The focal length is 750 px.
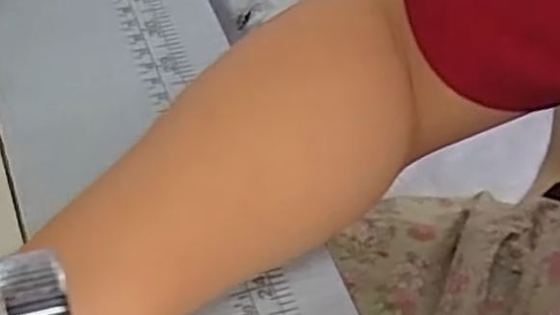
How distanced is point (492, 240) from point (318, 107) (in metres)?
0.24

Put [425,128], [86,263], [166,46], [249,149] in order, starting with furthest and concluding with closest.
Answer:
[166,46], [425,128], [249,149], [86,263]

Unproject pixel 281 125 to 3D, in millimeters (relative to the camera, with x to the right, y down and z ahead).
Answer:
(0, -11, 268)

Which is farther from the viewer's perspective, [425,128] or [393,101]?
[425,128]

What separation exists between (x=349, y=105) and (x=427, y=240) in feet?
0.89

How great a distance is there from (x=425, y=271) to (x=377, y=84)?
25.7 cm

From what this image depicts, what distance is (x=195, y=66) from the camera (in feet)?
1.24

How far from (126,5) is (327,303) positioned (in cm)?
18.9

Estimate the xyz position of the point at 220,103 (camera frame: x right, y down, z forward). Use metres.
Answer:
(-0.022, -0.020, 0.278)

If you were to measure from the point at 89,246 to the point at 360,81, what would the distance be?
0.11m

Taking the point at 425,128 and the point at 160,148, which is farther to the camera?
the point at 425,128

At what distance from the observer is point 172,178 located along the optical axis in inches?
10.00

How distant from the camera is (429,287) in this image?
505mm

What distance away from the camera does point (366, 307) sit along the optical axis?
495mm

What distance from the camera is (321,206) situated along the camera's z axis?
28.3cm

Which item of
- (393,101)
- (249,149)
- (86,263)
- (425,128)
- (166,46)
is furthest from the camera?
(166,46)

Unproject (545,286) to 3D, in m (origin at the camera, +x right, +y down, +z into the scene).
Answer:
(0.123, 0.063, 0.384)

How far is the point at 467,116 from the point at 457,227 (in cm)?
21.7

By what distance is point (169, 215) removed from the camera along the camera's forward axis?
0.24 metres

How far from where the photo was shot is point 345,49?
290mm

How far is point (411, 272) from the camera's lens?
51.1 cm

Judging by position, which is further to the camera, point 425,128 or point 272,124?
point 425,128

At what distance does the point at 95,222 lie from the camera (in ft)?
0.80
